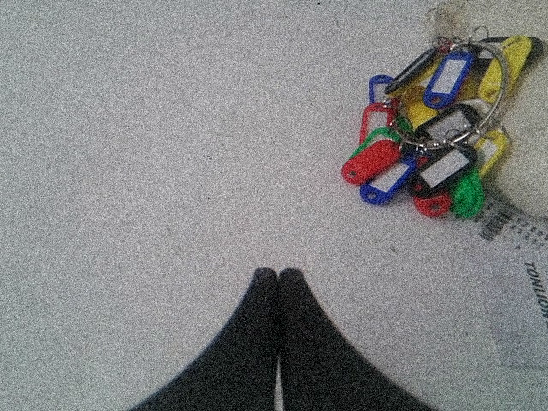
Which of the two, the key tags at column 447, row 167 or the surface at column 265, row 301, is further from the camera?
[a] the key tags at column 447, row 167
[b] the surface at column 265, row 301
a

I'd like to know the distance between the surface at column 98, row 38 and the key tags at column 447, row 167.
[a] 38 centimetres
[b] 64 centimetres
a

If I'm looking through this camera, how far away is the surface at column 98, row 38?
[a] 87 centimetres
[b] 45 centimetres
b

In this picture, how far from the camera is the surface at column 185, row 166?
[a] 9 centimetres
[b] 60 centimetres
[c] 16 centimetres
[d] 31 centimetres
d

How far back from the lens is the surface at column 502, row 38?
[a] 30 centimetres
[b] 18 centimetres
a

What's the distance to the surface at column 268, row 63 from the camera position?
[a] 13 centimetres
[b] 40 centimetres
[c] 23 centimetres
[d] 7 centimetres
b

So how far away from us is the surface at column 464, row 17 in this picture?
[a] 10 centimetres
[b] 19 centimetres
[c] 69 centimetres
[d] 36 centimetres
d

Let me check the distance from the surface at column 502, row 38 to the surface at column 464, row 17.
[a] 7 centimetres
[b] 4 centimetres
a

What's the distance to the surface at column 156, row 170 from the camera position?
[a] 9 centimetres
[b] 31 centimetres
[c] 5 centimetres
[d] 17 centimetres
b

